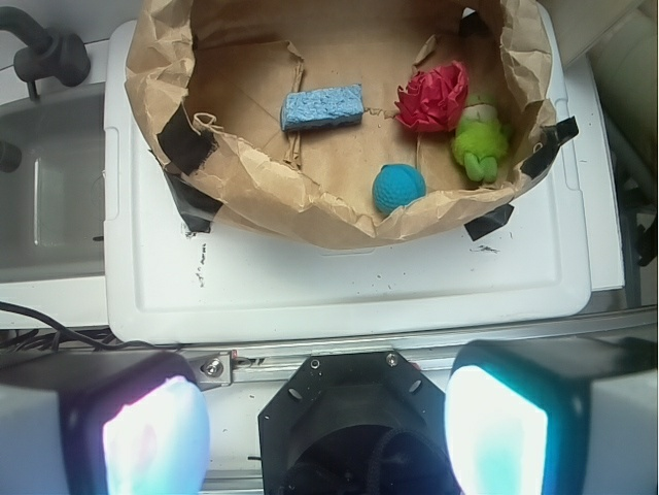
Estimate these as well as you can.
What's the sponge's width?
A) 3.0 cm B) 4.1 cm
A)
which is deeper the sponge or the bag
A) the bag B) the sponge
B)
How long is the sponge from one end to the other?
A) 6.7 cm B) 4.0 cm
A)
